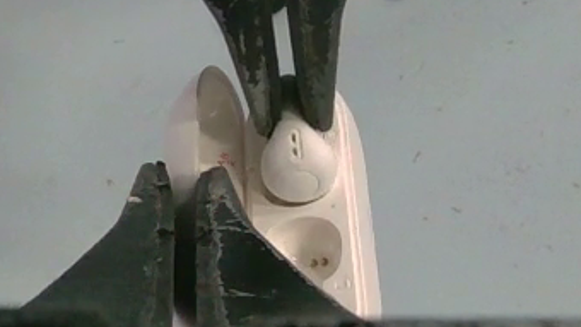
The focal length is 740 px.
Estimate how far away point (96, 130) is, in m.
0.538
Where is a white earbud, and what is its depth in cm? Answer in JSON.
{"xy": [298, 158], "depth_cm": 15.0}
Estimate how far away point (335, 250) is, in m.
0.151
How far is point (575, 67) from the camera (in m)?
0.403
